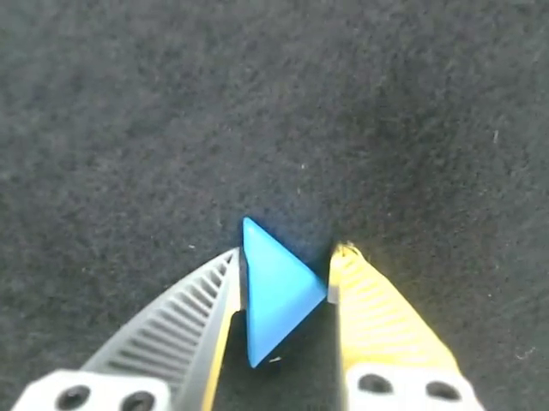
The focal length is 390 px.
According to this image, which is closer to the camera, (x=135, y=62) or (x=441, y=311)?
(x=135, y=62)

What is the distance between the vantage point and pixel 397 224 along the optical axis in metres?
0.119

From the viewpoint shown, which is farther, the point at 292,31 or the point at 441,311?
the point at 441,311

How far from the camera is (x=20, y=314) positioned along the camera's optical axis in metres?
0.114

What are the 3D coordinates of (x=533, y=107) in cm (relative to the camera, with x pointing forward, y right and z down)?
(11.7, 8.1, -2.8)

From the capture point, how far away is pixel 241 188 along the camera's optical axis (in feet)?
0.362

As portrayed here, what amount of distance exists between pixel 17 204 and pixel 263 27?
78mm

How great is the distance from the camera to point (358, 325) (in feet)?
0.299

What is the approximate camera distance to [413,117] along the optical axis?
0.360 feet

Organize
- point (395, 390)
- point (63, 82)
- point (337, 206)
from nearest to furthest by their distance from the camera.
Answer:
1. point (395, 390)
2. point (63, 82)
3. point (337, 206)

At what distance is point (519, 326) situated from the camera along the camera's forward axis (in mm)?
140

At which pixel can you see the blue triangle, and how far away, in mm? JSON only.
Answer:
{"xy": [276, 292], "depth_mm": 114}

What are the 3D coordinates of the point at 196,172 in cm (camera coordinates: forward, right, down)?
(10.7, -1.9, -0.8)

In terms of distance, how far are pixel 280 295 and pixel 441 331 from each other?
0.210 ft

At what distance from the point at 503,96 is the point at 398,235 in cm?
5.1

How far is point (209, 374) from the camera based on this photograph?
8.3 cm

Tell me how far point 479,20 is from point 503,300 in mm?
92

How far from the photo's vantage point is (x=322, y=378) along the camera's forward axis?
5.61 inches
